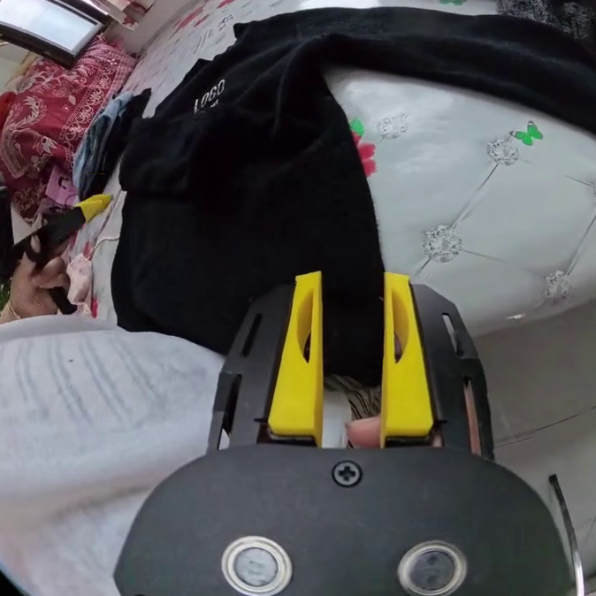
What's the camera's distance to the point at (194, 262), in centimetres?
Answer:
Roughly 33.6 centimetres.
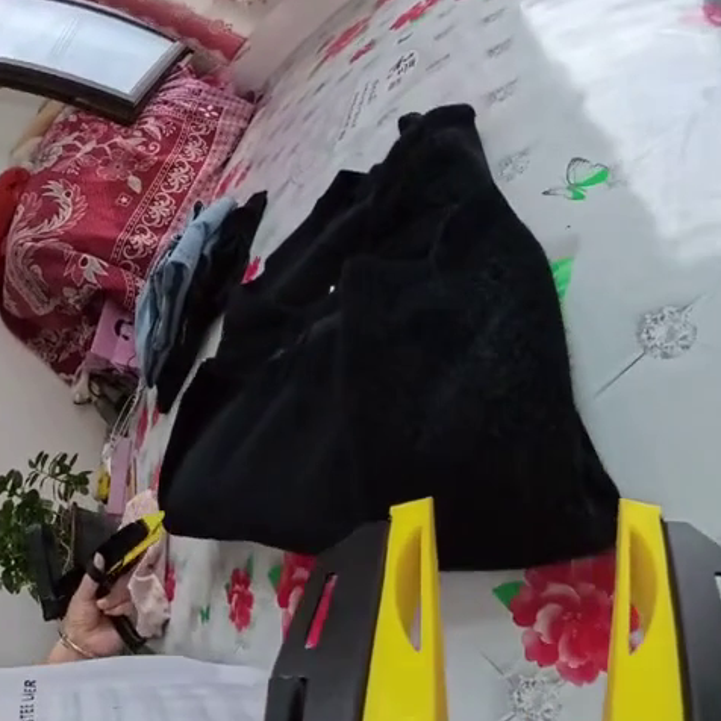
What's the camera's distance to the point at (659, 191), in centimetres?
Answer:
Roughly 25.5 centimetres.
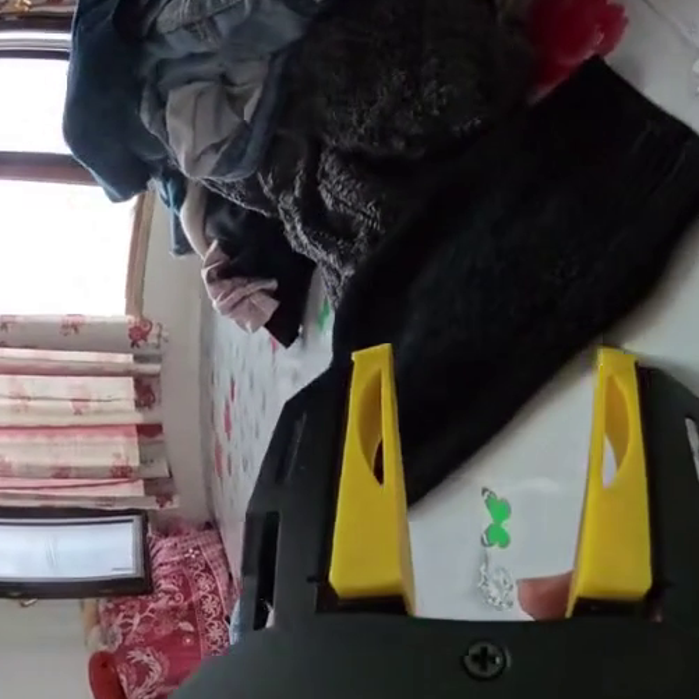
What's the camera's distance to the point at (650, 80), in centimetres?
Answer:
Roughly 12.9 centimetres.
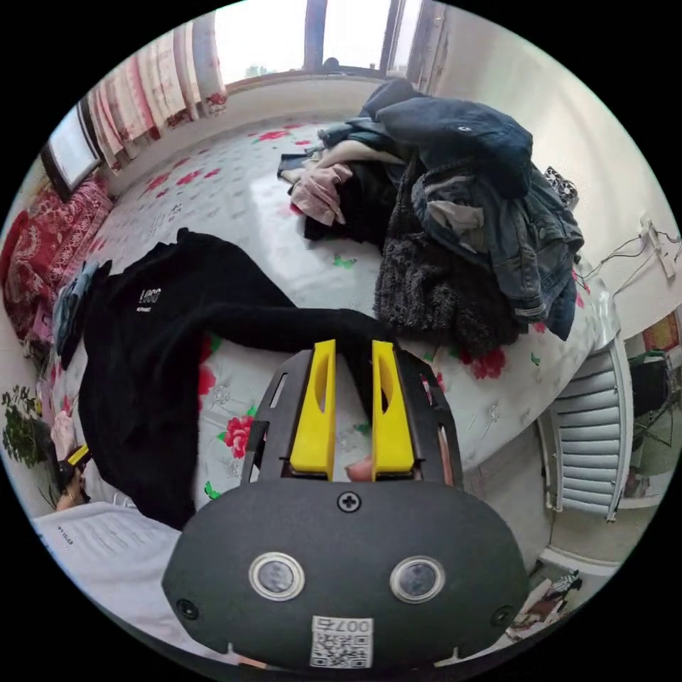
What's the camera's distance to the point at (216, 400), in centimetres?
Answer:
Roughly 33.4 centimetres.
